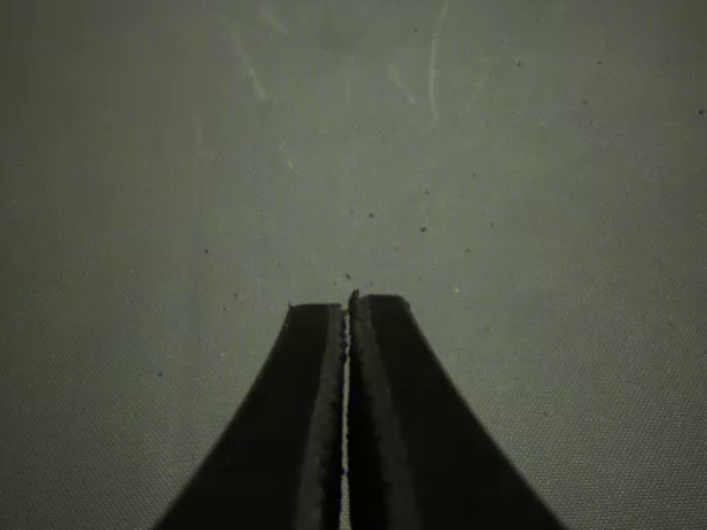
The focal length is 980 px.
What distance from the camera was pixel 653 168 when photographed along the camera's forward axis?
0.990 ft

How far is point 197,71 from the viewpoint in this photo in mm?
340

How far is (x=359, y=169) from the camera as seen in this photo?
1.017 feet

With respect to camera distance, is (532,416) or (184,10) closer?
(532,416)

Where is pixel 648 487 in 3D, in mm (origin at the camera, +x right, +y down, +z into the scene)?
(72, 54, 244)

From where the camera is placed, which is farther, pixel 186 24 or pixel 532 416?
pixel 186 24

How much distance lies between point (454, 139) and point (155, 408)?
0.126 m

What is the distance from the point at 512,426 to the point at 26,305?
14.5 cm

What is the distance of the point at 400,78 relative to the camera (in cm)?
33.1

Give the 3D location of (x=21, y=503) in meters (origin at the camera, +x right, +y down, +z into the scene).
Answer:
(-0.085, 0.061, 0.255)

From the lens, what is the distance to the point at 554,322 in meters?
0.275

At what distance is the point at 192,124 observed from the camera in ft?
1.068

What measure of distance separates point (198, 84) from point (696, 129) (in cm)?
16.5

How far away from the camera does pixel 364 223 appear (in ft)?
0.980

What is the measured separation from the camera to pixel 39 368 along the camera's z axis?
0.277 m

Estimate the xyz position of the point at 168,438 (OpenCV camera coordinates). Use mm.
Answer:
(-49, 46, 262)

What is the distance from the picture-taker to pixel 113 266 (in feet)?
0.973

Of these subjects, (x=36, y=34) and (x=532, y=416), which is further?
(x=36, y=34)

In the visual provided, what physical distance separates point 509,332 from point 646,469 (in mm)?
51

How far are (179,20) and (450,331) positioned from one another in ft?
0.535
